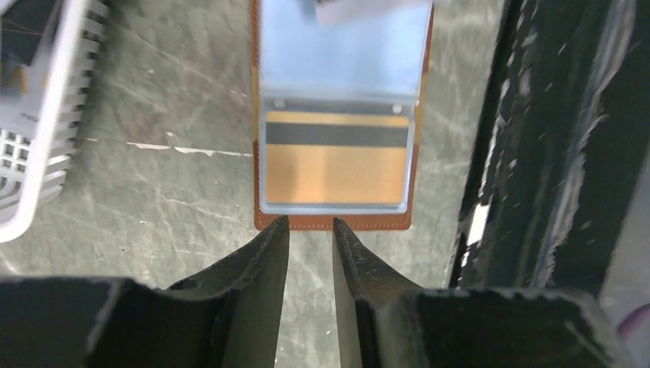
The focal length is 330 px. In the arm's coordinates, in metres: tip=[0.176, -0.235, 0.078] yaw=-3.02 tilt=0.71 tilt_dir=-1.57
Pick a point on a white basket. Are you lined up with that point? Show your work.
White basket: at (37, 147)
Spot straight below the gripper: (305, 198)
Error right in the image ≈ -0.127 m
Error up in the image ≈ 0.033 m
Image right, in the arm's axes = (cos(yaw), sin(yaw)) = (cos(-3.02), sin(-3.02)) = (-0.993, -0.121)
Image up, in the arm's axes = (-sin(yaw), cos(yaw)) = (0.121, -0.993)
Move = error right × image right + error up × image up = -0.127 × (-0.993, -0.121) + 0.033 × (0.121, -0.993) = (0.130, -0.017) m
New position = tip + move = (0.176, -0.235) + (0.130, -0.017) = (0.306, -0.252) m
Length of the move = √(0.130² + (-0.017)²) = 0.131 m
Lined up (within 0.02 m)? 0.131 ≥ 0.02, so no
